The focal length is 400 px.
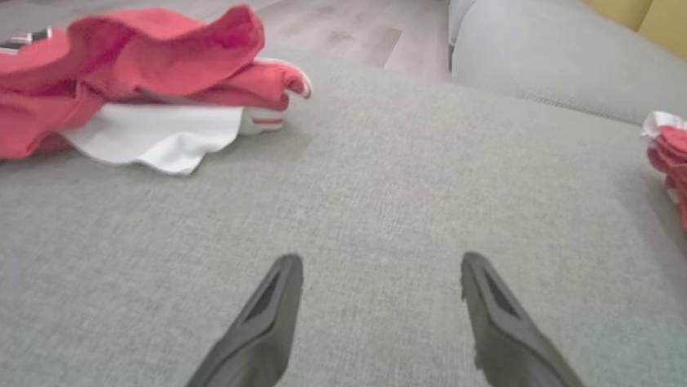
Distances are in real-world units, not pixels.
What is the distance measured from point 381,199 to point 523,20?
939 millimetres

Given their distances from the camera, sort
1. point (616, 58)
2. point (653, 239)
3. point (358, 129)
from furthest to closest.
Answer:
point (616, 58) → point (358, 129) → point (653, 239)

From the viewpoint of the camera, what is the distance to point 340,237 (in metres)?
0.195

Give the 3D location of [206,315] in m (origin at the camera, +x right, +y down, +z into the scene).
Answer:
(-0.054, 0.048, 0.160)

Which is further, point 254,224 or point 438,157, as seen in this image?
point 438,157

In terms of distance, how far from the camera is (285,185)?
224 mm

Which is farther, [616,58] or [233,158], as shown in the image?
[616,58]

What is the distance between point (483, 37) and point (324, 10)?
5.268ft

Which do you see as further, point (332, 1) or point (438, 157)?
point (332, 1)

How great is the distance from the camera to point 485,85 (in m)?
0.733

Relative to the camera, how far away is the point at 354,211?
21.1 centimetres

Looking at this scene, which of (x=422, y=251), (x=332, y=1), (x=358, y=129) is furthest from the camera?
(x=332, y=1)

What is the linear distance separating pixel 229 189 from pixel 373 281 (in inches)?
3.64

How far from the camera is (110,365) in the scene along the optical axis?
143 mm

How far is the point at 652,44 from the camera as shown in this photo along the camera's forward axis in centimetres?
101.8

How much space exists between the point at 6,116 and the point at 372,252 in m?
0.196

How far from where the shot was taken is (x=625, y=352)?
15.6 centimetres

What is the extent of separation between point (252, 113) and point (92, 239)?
4.39 inches

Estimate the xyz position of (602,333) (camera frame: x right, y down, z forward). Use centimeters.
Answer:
(11.5, 6.2, 16.3)

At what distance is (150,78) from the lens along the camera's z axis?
0.227m

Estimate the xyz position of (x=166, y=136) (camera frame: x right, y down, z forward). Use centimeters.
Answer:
(-9.5, -3.0, 23.0)

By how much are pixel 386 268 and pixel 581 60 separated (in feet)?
2.307

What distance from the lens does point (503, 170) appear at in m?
0.259
